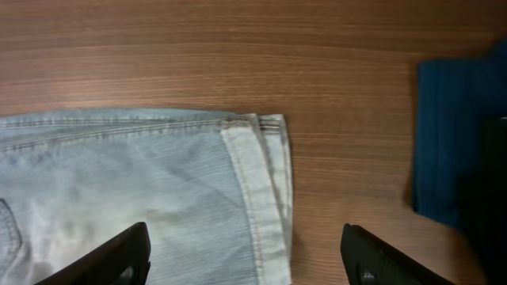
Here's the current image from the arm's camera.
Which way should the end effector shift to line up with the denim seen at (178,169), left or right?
My answer: left.
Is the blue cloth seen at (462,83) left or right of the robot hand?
Right!
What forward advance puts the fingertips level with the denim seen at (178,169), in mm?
About 188 millimetres, forward only.
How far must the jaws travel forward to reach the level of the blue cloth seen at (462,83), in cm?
I'd say 19.7 centimetres.
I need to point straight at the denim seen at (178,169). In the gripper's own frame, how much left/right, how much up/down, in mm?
It's 86 millimetres left and 84 millimetres down in the gripper's frame.
